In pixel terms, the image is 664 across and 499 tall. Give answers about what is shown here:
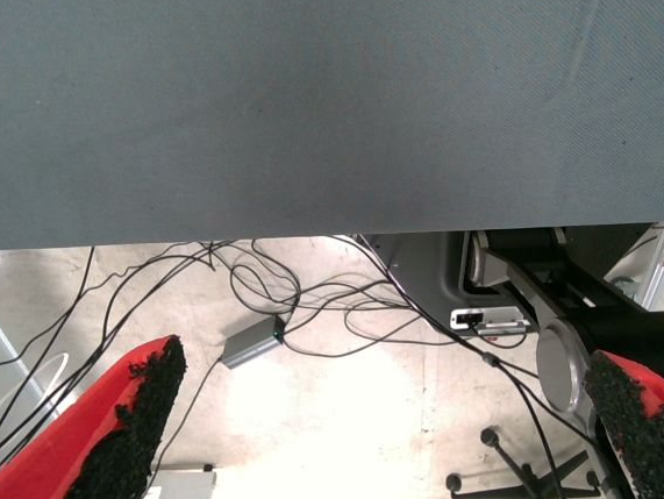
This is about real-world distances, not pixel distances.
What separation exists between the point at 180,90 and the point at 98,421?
0.490 feet

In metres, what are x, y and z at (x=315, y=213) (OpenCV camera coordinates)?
(-0.008, -0.017, 0.217)

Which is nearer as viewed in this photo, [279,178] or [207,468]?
[279,178]

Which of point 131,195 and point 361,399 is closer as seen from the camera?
point 131,195

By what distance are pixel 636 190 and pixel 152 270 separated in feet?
4.28

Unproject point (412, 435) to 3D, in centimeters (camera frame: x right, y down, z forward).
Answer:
(31.5, 73.0, 175.6)

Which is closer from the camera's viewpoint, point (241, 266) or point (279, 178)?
point (279, 178)

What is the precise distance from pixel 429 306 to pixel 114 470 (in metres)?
0.95

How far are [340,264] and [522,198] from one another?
1.11 metres

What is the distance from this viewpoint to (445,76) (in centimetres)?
18.2

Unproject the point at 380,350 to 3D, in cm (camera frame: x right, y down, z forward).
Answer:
(16.3, 33.6, 150.0)

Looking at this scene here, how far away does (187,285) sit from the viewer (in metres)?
1.37

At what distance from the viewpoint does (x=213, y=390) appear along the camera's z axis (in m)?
1.63

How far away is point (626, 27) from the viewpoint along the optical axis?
0.559 ft

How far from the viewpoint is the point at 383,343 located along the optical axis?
1481 millimetres

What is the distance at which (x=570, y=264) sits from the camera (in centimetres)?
76.2

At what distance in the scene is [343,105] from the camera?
189 mm

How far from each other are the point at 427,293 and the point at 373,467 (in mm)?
1224

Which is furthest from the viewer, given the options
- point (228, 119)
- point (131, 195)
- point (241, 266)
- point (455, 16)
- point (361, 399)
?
point (361, 399)

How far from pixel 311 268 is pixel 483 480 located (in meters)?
1.34

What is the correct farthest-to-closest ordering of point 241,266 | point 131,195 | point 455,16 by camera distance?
point 241,266 → point 131,195 → point 455,16

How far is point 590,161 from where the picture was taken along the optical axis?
201mm

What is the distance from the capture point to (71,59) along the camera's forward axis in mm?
180
